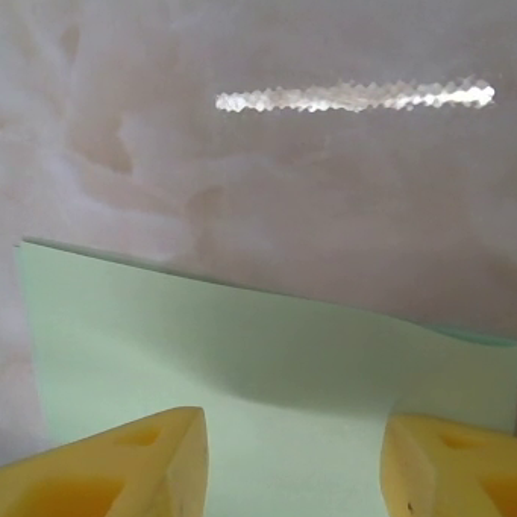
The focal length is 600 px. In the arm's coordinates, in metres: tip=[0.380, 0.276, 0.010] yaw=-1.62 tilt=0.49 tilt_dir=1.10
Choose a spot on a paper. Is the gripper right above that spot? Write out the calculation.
Paper: at (297, 381)
Where the gripper would land: (314, 422)
Gap right in the picture: about -0.002 m
Gap up in the picture: about 0.007 m
Picture right, in the arm's axes = (cos(yaw), sin(yaw)) = (cos(-1.62), sin(-1.62)) = (-0.049, -0.999)
Picture up, in the arm's axes = (-sin(yaw), cos(yaw)) = (0.999, -0.049)
Move = gap right * picture right + gap up * picture up = -0.002 * (-0.049, -0.999) + 0.007 * (0.999, -0.049) = (0.007, 0.002) m
Goal = tip + move = (0.380, 0.276) + (0.007, 0.002) = (0.387, 0.278) m
Length of the move = sqrt(0.007^2 + 0.002^2) = 0.007 m
Lined up (within 0.02 m)? 0.007 < 0.02, so yes
